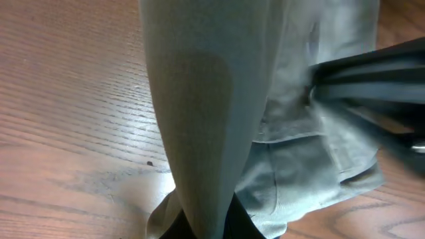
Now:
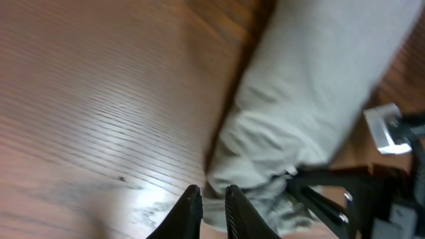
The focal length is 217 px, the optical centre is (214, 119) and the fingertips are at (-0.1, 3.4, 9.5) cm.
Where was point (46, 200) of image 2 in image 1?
[82, 190]
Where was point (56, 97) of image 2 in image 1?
[71, 86]
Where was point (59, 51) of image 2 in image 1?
[64, 37]
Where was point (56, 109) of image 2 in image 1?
[73, 99]
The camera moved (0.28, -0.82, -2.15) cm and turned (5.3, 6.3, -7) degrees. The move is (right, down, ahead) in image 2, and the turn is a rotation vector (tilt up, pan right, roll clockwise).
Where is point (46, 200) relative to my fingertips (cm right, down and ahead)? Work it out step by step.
Same point in image 1: (82, 190)
Lens distortion: small
Corrected for the turn = (82, 190) rotated by (-5.3, -6.3, 7) degrees = (31, 199)
Disparity in x = 31 − 46 = -15 px
Pixels from centre = 31 − 214 = -183 px
Depth = (focal length × move right − pixels from centre × move ahead) ÷ disparity = (217 × 0.28 − (-183) × (-2.15)) ÷ (-15) = (60.76 − 393.45) ÷ (-15) = -332.69 ÷ (-15) = 22.2 cm
Right of the camera ≈ -17.5 cm
Down from the camera ≈ 8.3 cm
From the fingertips = (right, down, depth) − fingertips = (-17.5, 8.3, 22.2) − (-0.1, 3.4, 9.5) = (-17.4, 4.9, 12.7) cm
Is that point where the fingertips would close? no
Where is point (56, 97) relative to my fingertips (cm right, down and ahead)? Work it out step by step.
Same point in image 1: (71, 86)
Lens distortion: small
Corrected for the turn = (71, 86) rotated by (-5.3, -6.3, 7) degrees = (41, 85)
Disparity in x = 41 − 56 = -15 px
Pixels from centre = 41 − 214 = -173 px
Depth = (focal length × move right − pixels from centre × move ahead) ÷ disparity = (217 × 0.28 − (-173) × (-2.15)) ÷ (-15) = (60.76 − 371.95) ÷ (-15) = -311.19 ÷ (-15) = 20.7 cm
Right of the camera ≈ -15.3 cm
Down from the camera ≈ -2.2 cm
From the fingertips = (right, down, depth) − fingertips = (-15.3, -2.2, 20.7) − (-0.1, 3.4, 9.5) = (-15.2, -5.6, 11.2) cm
Is that point where the fingertips would close? no
